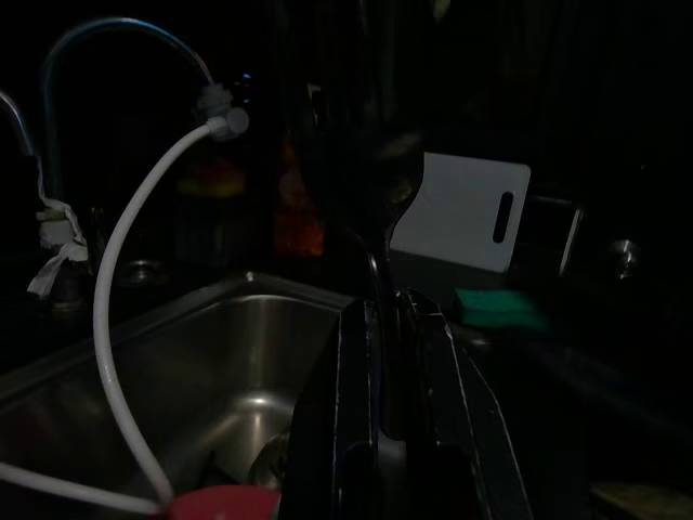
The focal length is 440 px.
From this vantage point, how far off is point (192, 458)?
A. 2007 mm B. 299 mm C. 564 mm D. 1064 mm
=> C
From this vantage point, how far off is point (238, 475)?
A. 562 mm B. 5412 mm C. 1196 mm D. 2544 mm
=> A
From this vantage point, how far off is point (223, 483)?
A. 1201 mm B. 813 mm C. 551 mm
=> C
